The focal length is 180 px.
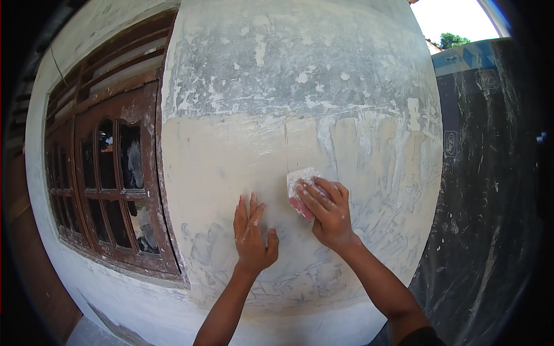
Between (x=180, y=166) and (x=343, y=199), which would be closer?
(x=343, y=199)

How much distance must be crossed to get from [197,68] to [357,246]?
52.9cm

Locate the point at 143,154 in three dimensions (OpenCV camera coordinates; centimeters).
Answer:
(-37.3, -6.5, 39.2)

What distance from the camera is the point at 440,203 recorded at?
17.72 inches

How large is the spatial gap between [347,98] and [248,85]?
9.50 inches

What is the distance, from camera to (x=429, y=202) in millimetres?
460

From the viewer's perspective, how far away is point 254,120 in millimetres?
375

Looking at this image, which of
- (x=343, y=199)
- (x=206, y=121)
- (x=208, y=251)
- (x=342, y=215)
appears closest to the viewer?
(x=342, y=215)

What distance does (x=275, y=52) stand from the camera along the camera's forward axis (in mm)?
345

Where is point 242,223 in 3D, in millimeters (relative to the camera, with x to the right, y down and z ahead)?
(-72, 96, 359)

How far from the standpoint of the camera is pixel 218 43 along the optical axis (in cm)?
32.4

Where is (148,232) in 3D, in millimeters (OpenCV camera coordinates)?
(-417, 179, 444)

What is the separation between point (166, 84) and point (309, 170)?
0.404 m

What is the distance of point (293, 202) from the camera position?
31.3 centimetres

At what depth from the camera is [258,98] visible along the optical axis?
0.366 metres

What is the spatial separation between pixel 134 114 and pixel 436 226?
109.8 cm

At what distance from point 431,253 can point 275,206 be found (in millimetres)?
663

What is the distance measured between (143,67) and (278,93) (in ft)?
1.652

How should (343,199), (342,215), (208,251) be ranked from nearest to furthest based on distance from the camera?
1. (342,215)
2. (343,199)
3. (208,251)

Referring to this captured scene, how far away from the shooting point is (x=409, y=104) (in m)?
0.394

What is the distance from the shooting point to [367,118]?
0.394 meters

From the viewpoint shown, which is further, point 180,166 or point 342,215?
point 180,166

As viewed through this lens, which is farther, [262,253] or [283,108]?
[283,108]
